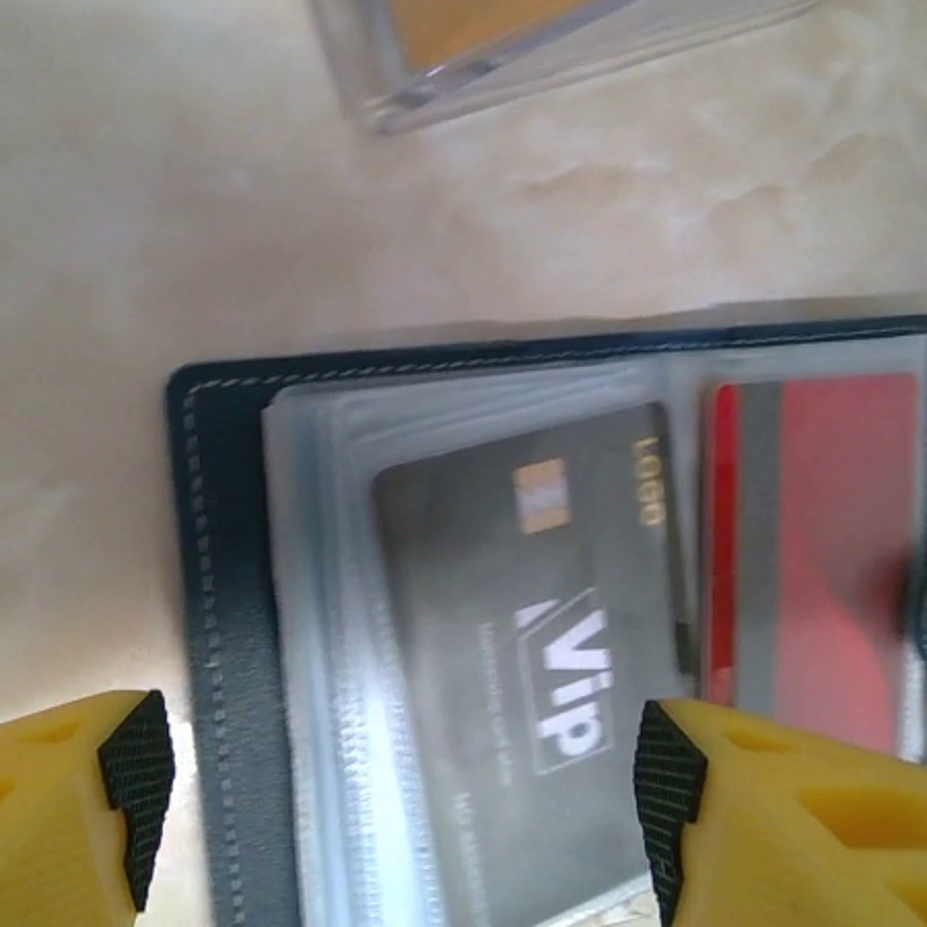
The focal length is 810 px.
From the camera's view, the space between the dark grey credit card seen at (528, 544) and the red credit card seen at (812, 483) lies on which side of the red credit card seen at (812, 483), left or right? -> left
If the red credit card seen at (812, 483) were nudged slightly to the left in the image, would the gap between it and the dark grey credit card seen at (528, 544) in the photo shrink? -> yes
